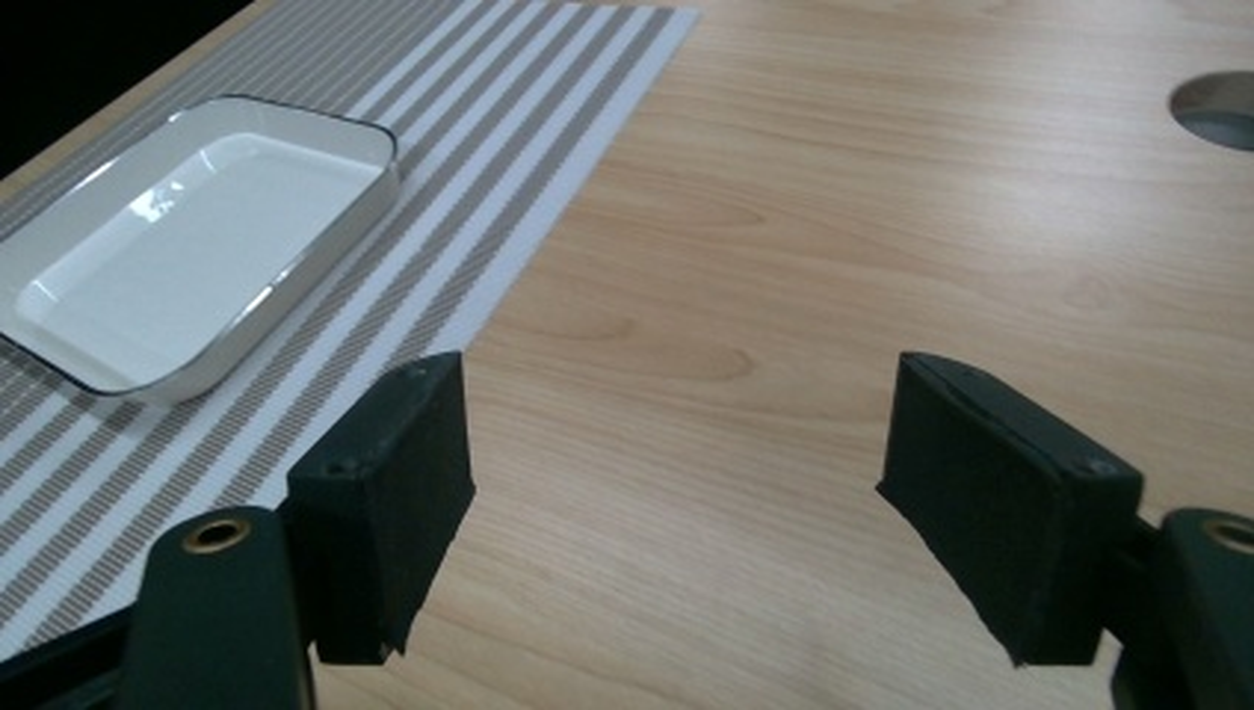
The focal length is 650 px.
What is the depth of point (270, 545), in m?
0.062
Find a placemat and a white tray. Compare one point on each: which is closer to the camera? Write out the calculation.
Placemat: at (504, 81), depth ≈ 32.3 cm
White tray: at (155, 273), depth ≈ 27.6 cm
Depths: 27.6 < 32.3
Closer: white tray
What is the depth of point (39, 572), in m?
0.196
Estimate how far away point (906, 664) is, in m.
0.145
